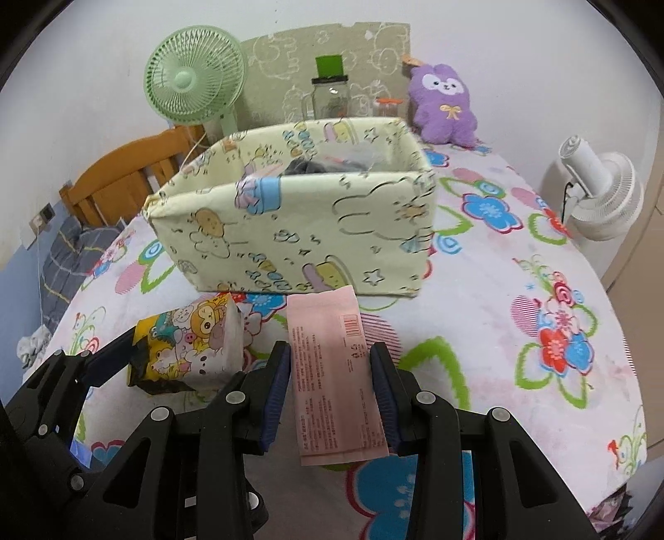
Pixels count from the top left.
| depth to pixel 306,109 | 53 centimeters |
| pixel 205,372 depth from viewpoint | 11 centimeters |
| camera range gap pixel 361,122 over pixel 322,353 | 10 centimeters |
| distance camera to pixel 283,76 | 46 centimeters |
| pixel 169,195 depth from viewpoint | 17 centimeters |
